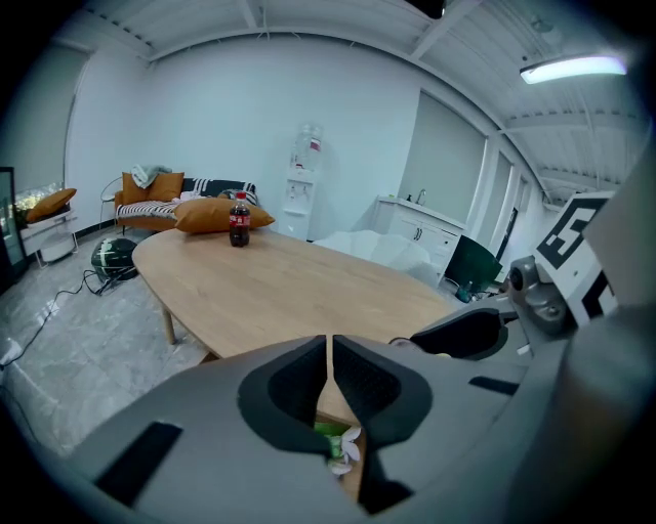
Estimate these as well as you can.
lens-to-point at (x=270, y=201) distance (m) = 1.61
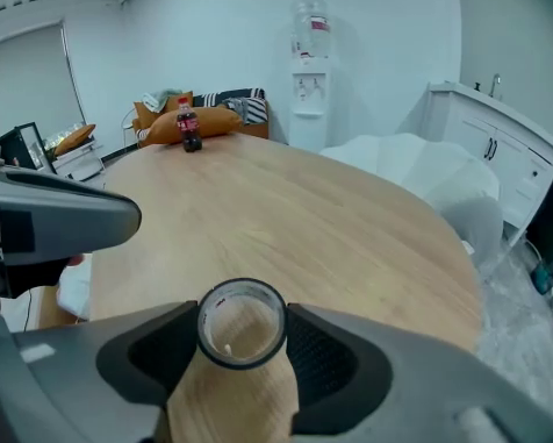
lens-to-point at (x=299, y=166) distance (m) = 0.36
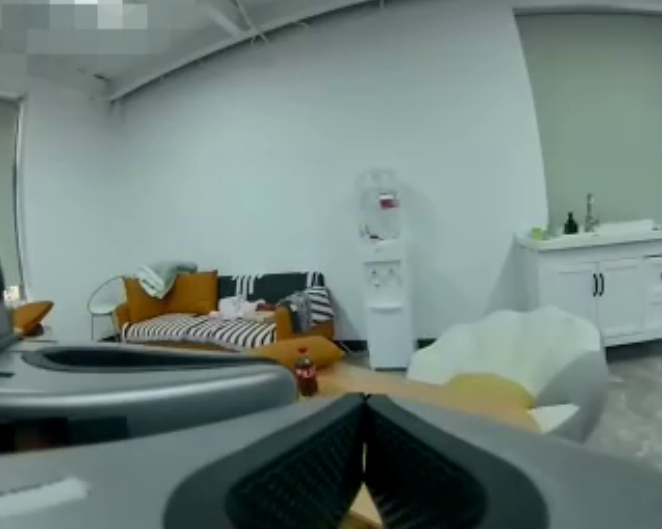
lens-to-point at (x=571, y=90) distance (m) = 1.62
